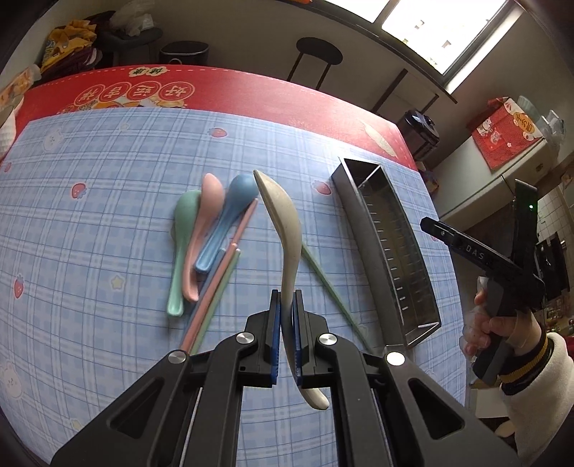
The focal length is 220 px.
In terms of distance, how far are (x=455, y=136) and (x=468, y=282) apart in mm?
1372

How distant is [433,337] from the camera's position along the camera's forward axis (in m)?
0.279

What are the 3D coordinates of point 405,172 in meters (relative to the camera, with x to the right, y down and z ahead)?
(0.278, -0.153, 0.439)

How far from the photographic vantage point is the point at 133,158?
0.758 ft

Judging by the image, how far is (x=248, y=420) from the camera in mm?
161

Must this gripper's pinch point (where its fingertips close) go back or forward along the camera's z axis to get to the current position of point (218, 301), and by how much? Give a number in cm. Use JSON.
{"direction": "forward", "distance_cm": 7.2}

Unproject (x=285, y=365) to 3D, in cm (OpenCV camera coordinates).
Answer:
(0.0, 12.8, 19.9)

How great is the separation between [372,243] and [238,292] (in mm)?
172

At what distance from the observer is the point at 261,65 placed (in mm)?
897

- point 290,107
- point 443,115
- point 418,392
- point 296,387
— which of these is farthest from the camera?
point 443,115

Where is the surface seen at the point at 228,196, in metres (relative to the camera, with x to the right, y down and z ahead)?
(-0.064, -0.048, 0.242)

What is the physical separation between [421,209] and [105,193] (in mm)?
549

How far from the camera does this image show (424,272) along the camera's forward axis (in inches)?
10.68

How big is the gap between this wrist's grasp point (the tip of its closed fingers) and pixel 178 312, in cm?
10.8

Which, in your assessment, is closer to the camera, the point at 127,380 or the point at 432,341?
the point at 127,380

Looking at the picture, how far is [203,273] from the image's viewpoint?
8.26 inches

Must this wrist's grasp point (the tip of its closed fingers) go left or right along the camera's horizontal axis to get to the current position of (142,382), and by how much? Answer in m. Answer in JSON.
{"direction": "left", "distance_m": 0.041}

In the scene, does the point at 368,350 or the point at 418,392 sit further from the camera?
the point at 368,350

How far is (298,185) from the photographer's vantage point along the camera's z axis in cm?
30.3

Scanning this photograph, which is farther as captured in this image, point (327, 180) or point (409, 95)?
point (409, 95)

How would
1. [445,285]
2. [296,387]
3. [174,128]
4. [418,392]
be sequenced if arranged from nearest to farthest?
[418,392], [296,387], [174,128], [445,285]

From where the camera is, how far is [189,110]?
29.9 cm

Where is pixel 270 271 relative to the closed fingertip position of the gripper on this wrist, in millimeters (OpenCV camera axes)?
(-16, 0, 107)

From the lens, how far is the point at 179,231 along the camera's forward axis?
0.682ft

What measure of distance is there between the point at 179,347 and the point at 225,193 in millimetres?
179

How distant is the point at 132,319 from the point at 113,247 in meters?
0.079

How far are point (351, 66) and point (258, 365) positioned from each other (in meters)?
1.377
